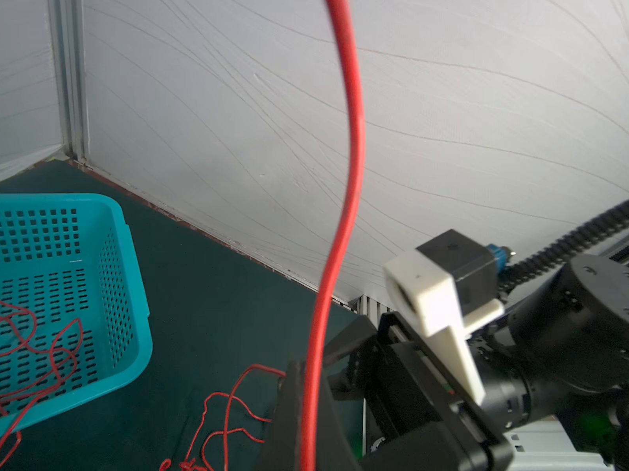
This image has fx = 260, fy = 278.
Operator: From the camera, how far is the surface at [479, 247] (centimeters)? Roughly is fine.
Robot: About 14 centimetres.
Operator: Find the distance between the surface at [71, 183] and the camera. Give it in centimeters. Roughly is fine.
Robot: Around 48 centimetres.
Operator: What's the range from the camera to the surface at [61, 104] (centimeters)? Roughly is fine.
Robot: Looks like 48 centimetres.
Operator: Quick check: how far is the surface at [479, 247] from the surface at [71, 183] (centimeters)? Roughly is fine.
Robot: Roughly 66 centimetres in a straight line.
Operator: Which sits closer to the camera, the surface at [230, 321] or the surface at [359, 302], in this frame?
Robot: The surface at [230, 321].
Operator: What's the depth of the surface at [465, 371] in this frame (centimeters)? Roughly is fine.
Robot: The surface at [465, 371] sits about 15 centimetres away.
